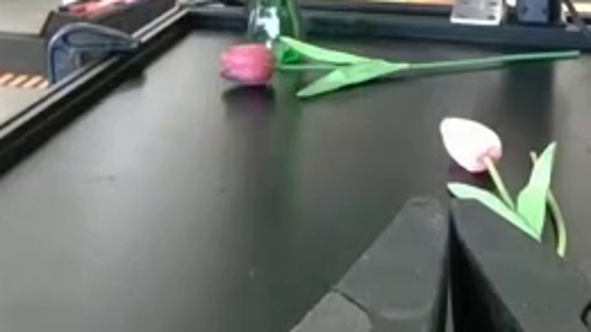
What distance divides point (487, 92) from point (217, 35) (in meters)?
0.299

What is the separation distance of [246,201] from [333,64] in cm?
21.5

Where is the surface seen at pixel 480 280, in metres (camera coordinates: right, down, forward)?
(0.020, 0.012, 0.079)

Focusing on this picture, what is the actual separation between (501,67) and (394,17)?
0.145m

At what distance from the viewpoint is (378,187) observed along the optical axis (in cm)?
47.9

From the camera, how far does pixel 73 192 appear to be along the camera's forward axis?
49.8 cm

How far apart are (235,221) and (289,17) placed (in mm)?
289

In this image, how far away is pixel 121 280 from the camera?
0.412 meters

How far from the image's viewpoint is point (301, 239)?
0.434 meters

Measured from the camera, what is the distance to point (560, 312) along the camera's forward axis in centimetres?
6.9

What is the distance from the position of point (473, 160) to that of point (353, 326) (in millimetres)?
431

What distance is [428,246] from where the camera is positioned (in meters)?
0.085

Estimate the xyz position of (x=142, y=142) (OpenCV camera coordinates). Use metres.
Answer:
(-0.110, -0.019, 0.556)

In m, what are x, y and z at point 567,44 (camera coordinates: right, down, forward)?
(0.265, -0.118, 0.685)

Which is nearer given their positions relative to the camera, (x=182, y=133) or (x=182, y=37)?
(x=182, y=133)

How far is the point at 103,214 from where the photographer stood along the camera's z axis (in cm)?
47.3

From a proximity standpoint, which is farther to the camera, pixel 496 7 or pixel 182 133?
pixel 496 7

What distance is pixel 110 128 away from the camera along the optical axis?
584 mm

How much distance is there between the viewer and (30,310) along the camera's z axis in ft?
1.292

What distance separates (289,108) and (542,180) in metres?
0.218
